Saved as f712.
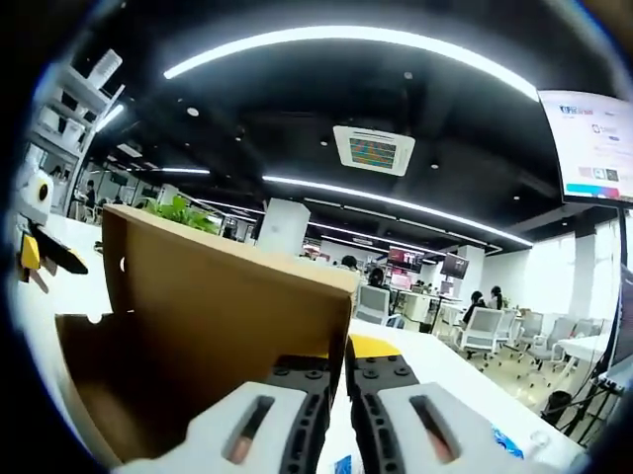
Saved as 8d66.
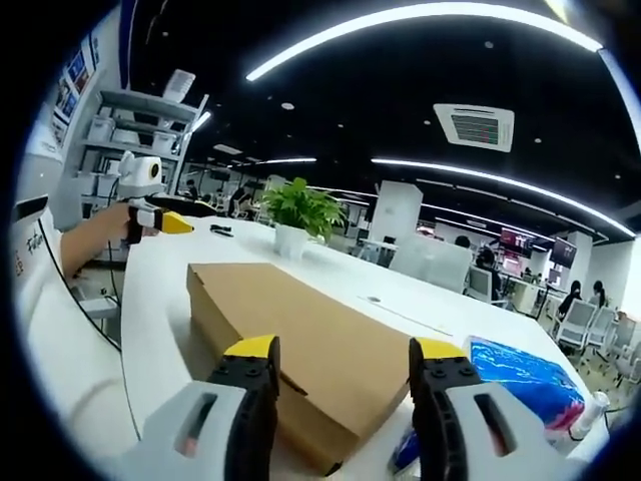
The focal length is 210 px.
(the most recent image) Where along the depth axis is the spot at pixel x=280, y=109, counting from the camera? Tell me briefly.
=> Estimated at 305 centimetres.
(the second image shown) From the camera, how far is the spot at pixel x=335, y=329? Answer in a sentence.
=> It's about 20 centimetres away.
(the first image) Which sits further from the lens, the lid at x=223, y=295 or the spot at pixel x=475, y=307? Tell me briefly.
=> the spot at pixel x=475, y=307
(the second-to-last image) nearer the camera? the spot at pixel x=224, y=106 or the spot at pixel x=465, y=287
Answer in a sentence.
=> It looks like the spot at pixel x=224, y=106 is nearer.
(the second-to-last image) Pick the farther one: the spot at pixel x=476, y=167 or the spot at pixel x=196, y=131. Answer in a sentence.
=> That would be the spot at pixel x=196, y=131.
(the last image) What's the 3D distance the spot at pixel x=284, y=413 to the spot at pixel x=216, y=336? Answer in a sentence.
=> They're about 12 centimetres apart.
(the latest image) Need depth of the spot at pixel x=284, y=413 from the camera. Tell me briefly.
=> 12 centimetres from the camera.
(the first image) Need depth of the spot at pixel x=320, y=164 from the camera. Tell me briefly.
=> Close to 340 centimetres.
